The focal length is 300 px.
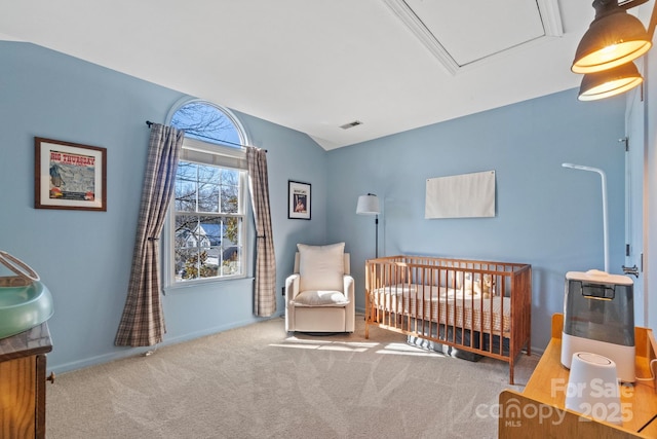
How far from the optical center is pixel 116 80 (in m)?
2.55

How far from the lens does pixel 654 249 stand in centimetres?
122

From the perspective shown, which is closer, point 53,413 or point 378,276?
point 53,413

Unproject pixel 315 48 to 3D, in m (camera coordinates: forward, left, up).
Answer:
(2.13, 0.09, 1.23)

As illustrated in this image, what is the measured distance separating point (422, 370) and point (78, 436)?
7.45 feet

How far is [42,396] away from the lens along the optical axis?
0.75 m

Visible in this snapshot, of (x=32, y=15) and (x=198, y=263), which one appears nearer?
(x=32, y=15)

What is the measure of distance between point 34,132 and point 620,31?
3327 mm

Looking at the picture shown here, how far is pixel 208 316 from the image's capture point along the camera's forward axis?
316 centimetres

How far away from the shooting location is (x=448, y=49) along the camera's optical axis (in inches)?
82.7

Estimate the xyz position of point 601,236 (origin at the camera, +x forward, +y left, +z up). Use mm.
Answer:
(2420, -2232, -143)

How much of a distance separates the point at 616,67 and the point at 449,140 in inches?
93.0

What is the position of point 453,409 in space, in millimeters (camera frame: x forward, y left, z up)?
(1869, -789, -1201)

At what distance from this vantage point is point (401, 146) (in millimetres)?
3770

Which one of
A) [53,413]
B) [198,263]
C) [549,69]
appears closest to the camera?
[53,413]

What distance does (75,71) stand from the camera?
2.35 m

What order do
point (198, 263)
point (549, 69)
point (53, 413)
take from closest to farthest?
1. point (53, 413)
2. point (549, 69)
3. point (198, 263)

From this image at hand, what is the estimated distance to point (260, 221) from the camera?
352 centimetres

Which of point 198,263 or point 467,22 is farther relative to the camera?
point 198,263

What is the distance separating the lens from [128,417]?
180 cm

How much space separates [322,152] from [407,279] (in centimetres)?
221

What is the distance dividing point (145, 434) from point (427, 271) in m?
2.90

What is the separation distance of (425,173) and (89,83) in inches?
132
